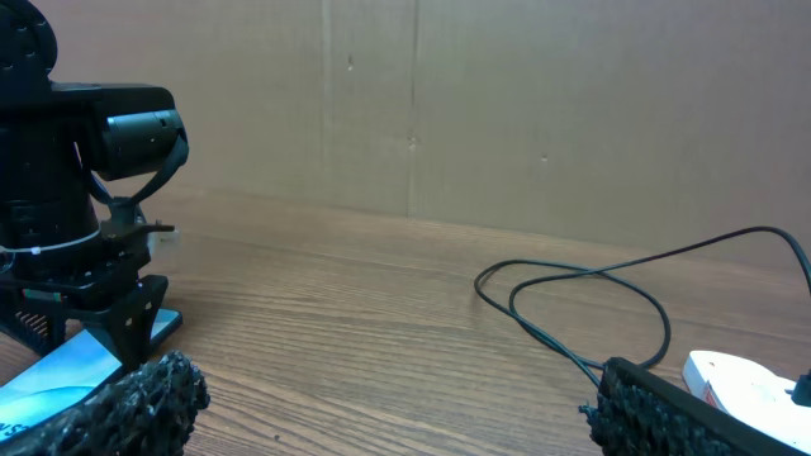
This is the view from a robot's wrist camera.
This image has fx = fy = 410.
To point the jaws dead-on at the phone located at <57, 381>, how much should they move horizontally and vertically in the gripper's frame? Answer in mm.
259 left, 163 down

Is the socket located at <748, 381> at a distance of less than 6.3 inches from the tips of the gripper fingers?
No

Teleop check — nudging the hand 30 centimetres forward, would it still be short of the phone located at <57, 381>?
No

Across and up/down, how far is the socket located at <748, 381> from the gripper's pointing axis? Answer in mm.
262 right, 166 down

